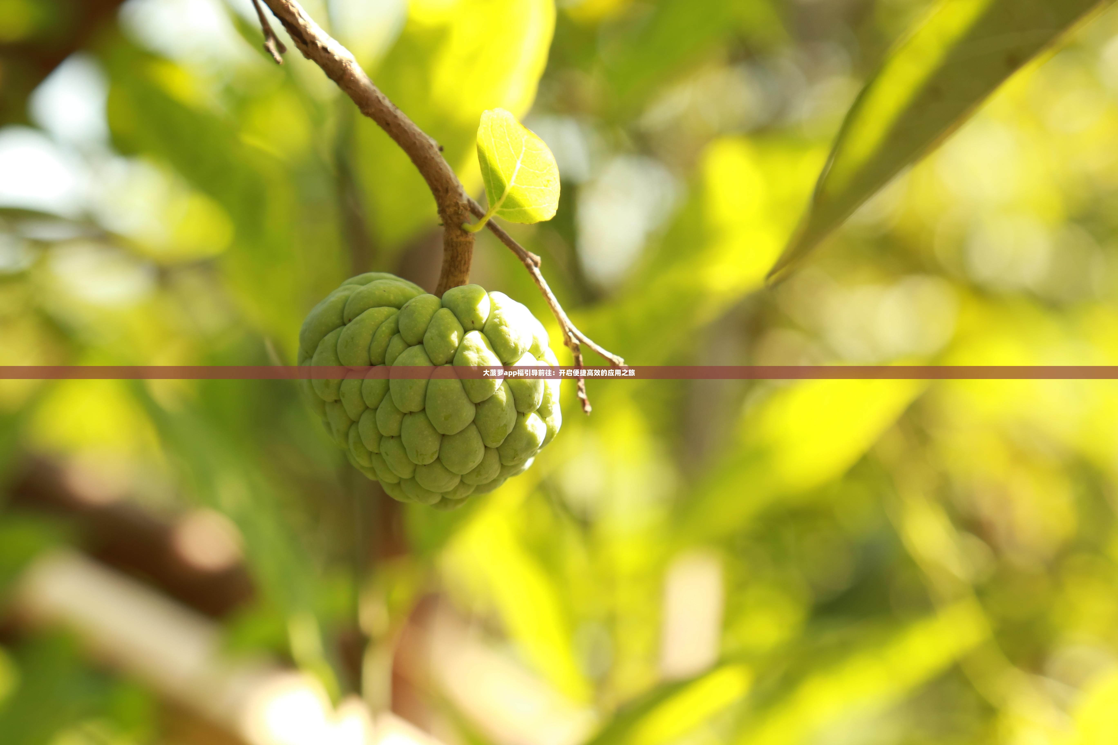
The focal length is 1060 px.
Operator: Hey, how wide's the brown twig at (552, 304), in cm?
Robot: 0.3 cm
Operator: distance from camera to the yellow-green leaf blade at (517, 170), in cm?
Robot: 26.6 cm
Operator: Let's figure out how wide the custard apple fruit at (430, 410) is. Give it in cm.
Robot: 7.3 cm
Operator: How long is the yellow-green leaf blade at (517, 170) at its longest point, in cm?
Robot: 3.1 cm
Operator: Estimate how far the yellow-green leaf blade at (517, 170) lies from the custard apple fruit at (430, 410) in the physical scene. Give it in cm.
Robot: 6.7 cm
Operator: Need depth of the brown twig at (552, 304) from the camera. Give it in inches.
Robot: 10.2 in
